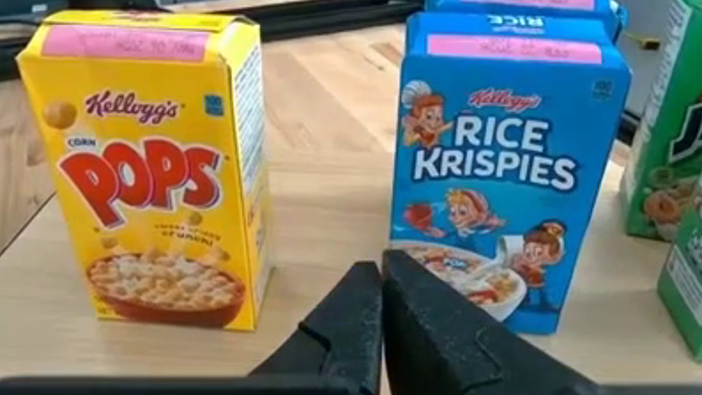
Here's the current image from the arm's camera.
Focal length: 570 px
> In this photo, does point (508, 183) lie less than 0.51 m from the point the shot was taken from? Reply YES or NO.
YES.
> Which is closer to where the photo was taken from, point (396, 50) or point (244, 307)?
point (244, 307)
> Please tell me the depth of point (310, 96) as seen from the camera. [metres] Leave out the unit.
0.553
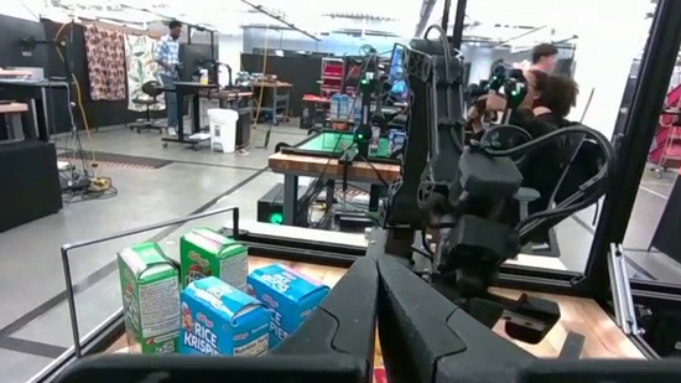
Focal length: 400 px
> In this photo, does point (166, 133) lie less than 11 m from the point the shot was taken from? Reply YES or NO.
YES.
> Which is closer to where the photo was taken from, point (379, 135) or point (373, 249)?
point (373, 249)
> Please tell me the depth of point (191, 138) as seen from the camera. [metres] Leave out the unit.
5.128
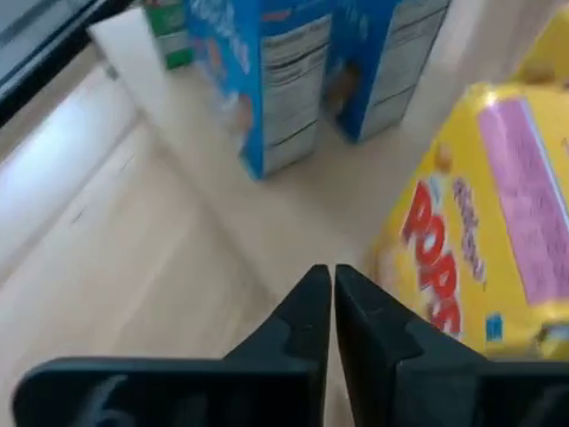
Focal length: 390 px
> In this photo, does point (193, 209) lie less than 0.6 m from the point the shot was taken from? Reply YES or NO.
YES.
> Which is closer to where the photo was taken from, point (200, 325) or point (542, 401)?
point (542, 401)
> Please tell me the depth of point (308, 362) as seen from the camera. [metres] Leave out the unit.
0.056
